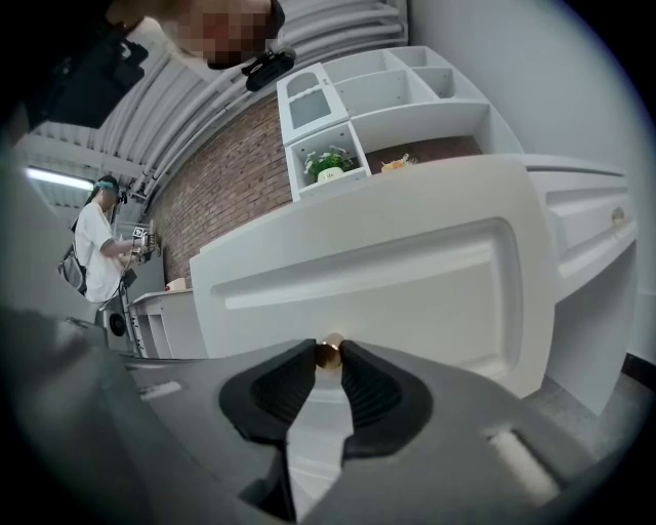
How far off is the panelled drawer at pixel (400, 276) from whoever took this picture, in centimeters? 10.6
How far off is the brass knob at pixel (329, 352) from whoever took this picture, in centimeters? 10.1
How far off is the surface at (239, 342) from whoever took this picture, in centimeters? 14.2
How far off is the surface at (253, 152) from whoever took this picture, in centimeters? 102.3
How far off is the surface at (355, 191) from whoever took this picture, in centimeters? 11.0
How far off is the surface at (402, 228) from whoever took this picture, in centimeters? 10.2
